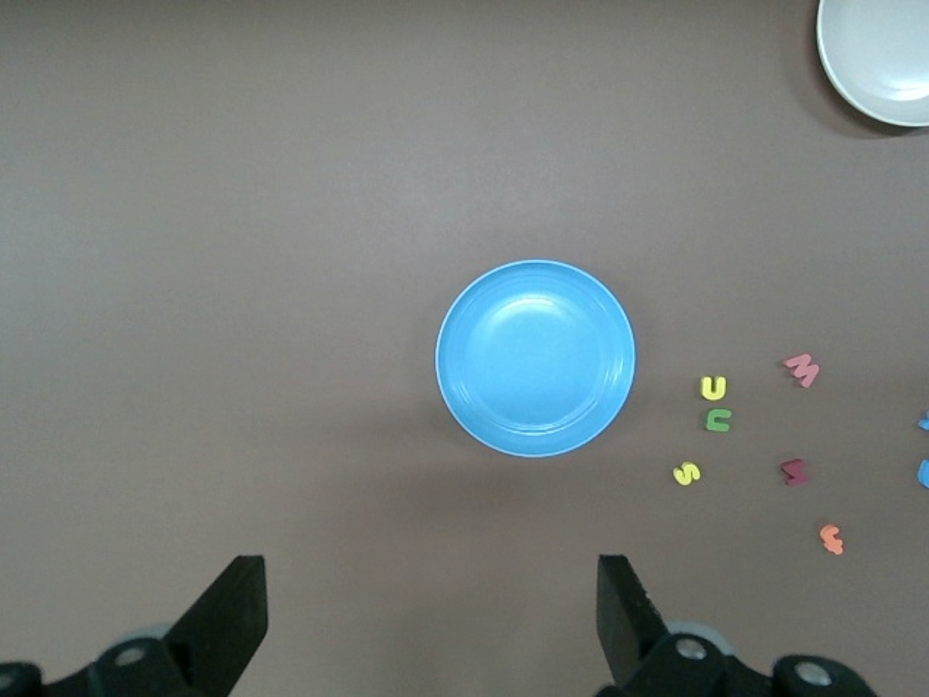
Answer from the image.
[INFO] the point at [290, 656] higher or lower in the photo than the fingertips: lower
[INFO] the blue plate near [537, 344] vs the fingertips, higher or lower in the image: higher
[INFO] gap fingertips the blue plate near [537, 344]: 42.5 cm
